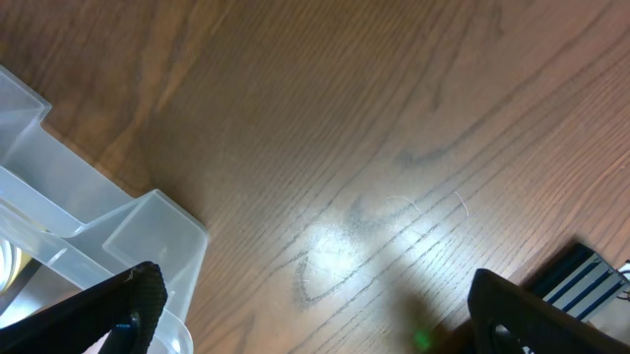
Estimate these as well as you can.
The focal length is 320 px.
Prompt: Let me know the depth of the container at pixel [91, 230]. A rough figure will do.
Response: I'd estimate 283 mm.

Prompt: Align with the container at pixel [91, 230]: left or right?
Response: Left.

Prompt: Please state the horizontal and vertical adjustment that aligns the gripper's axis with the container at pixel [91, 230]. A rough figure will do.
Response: Move 198 mm to the left and 91 mm down.

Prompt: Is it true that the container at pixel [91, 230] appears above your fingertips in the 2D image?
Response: Yes.

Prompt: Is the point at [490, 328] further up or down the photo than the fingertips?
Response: In the photo, the point at [490, 328] appears further down.

